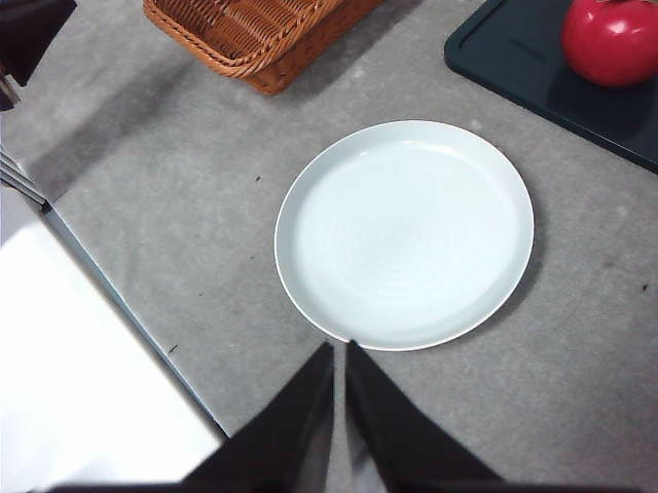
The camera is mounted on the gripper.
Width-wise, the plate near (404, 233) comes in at 185 mm.
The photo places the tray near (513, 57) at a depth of 390 mm.
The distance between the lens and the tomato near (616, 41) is 309 mm.
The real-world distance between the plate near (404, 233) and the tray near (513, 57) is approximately 183 mm.
